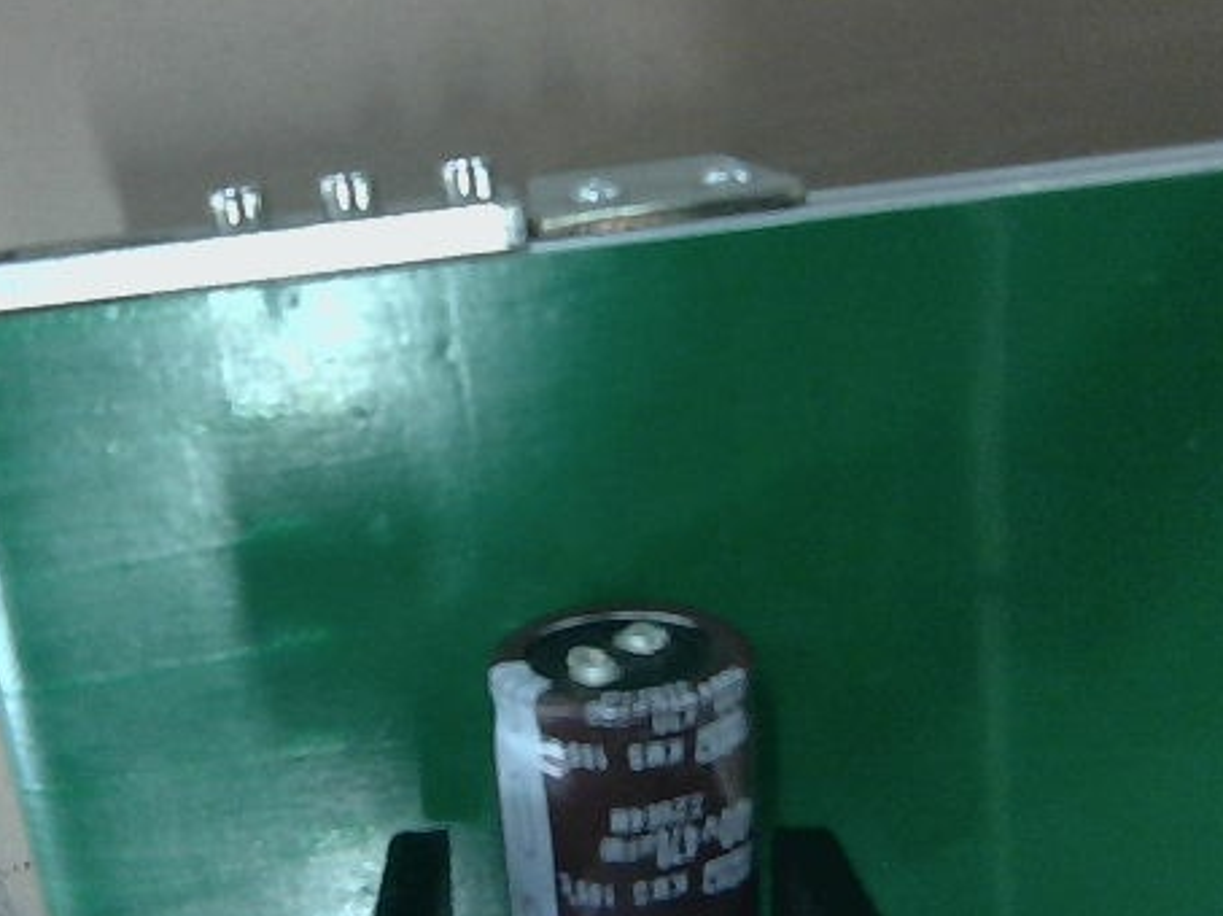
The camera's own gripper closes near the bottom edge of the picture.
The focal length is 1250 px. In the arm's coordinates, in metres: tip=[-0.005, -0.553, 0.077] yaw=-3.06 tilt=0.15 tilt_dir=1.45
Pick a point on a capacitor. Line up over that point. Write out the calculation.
Capacitor: pixel (626, 763)
Spot straight below the gripper: (607, 904)
Error right in the picture ≈ 0.001 m
Error up in the picture ≈ 0.032 m
Picture right, in the arm's axes = (cos(yaw), sin(yaw)) = (cos(-3.06), sin(-3.06)) = (-0.997, -0.082)
Picture up, in the arm's axes = (-sin(yaw), cos(yaw)) = (0.082, -0.997)
Move = error right × picture right + error up × picture up = 0.001 × (-0.997, -0.082) + 0.032 × (0.082, -0.997) = (0.002, -0.032) m
Target = tip + move = (-0.005, -0.553) + (0.002, -0.032) = (-0.003, -0.585) m
Distance to move = √(0.002² + (-0.032)²) = 0.032 m
Already lined up (within 0.02 m)? 0.032 ≥ 0.02, so no
